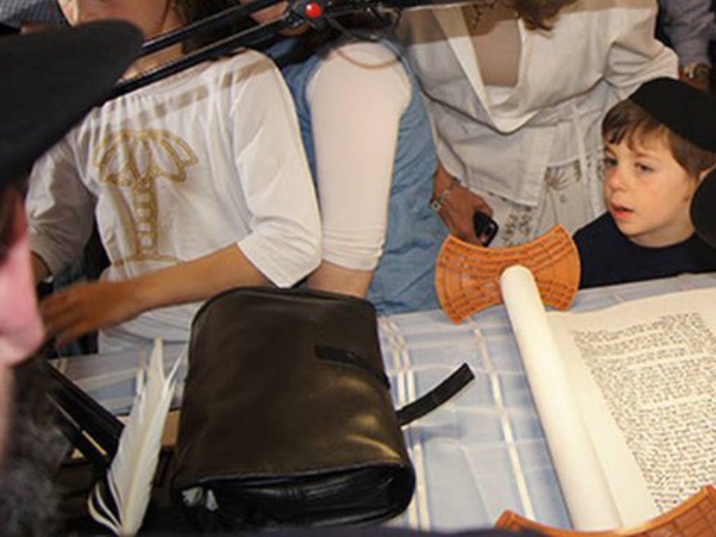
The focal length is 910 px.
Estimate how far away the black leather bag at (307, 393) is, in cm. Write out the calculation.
Endpoints: (170, 466), (413, 466)
Actual span ≈ 26.0 cm
Apparent span = 413 − 170 = 243 px
Depth = focal length × actual span / apparent span = 910 × 26.0 / 243 = 97.4 cm
